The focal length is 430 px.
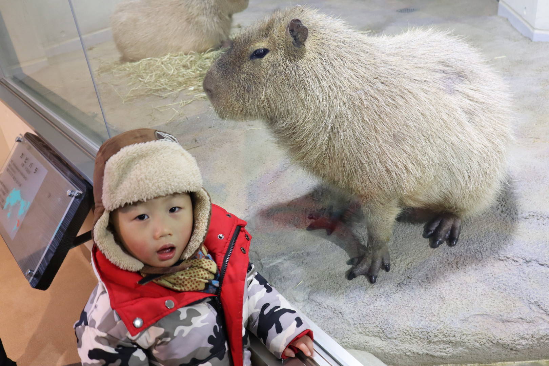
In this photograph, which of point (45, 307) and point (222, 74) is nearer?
point (222, 74)

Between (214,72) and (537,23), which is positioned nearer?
(214,72)

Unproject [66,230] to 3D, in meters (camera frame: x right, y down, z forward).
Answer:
(-0.74, 0.17, 1.51)

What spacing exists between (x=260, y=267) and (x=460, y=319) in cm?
74

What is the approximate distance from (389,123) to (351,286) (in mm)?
618

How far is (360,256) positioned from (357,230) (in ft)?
0.38

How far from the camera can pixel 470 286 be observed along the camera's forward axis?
153cm

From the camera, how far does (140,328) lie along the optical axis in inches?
38.1

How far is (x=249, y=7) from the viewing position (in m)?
2.13

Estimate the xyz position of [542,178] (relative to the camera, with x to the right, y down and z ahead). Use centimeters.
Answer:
(118, -2, 188)

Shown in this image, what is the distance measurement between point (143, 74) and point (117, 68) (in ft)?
0.59

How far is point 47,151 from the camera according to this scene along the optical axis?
192cm

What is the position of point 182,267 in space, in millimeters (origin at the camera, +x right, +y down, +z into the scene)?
(-220, 204, 1026)

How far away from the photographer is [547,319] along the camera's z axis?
1360 mm

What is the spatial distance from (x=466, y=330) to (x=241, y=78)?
1150 millimetres

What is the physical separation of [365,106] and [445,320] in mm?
772

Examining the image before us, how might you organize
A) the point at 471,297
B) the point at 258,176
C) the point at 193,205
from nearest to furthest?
the point at 193,205
the point at 471,297
the point at 258,176

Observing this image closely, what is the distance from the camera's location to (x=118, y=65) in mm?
2303

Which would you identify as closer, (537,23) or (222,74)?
(222,74)

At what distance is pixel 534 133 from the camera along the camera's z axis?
2.07 metres

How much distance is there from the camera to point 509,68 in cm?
224

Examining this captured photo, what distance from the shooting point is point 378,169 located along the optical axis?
4.96ft

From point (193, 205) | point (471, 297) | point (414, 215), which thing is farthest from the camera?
point (414, 215)
